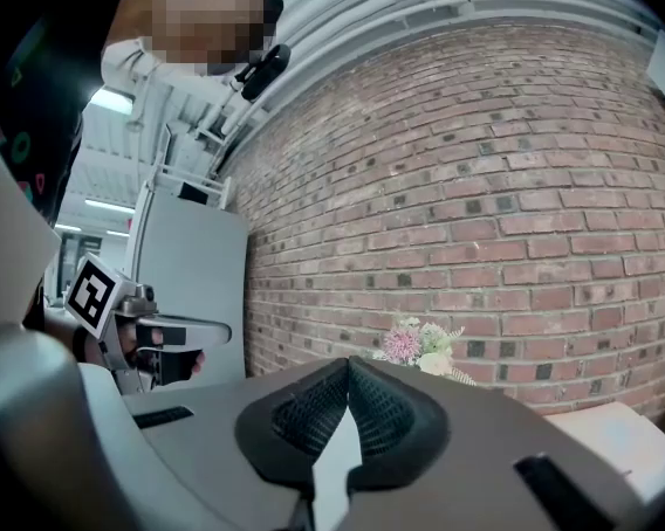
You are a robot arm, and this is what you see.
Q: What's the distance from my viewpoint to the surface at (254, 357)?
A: Roughly 93.2 centimetres
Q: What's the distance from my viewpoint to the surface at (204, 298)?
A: Roughly 75.3 centimetres
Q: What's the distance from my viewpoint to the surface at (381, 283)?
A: Roughly 51.4 centimetres
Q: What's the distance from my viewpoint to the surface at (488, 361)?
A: Roughly 30.3 centimetres
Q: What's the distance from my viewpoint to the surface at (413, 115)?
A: Roughly 49.4 centimetres
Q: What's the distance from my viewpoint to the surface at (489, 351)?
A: Roughly 30.7 centimetres
